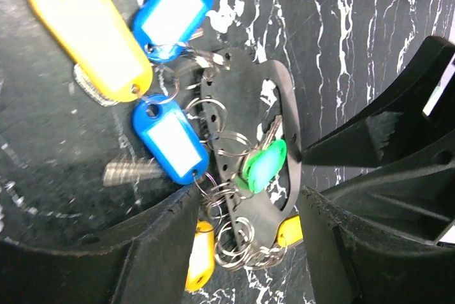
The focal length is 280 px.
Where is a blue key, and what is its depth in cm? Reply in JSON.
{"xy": [165, 131], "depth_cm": 12.1}
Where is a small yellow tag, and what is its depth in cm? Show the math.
Location: (84, 22)
Endpoints: (72, 57), (121, 17)
Apparent size = sqrt((121 - 72)**2 + (57 - 17)**2) = 63 px
True size ~ 2.3 cm
Distance from the camera = focal length * true size / apparent size = 280 * 2.3 / 63 = 10.2 cm
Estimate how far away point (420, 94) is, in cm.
18.2
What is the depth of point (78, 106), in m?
0.102
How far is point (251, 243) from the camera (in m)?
0.190
